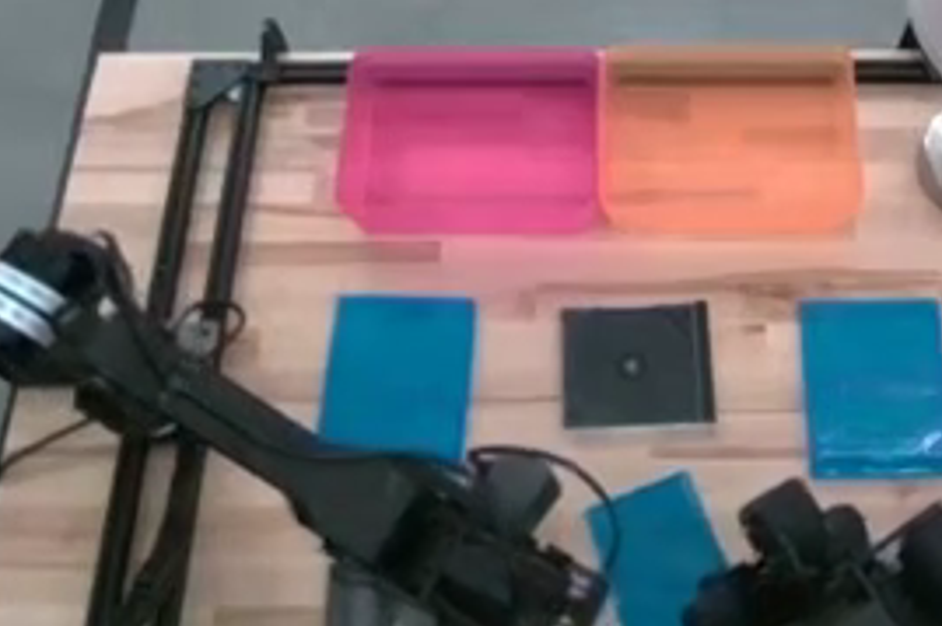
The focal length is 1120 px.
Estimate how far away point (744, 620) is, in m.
0.775
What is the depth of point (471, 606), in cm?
70.9
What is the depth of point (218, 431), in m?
0.664
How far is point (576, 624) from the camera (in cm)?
79.0
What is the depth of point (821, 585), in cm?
76.4
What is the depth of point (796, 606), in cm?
77.9
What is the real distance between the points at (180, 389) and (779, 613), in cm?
43.3
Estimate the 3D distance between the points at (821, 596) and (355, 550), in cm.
31.4
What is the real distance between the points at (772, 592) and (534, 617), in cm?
18.1
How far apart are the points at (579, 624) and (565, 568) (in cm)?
4.0
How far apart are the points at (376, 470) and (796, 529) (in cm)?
29.7
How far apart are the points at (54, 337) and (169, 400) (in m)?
0.101
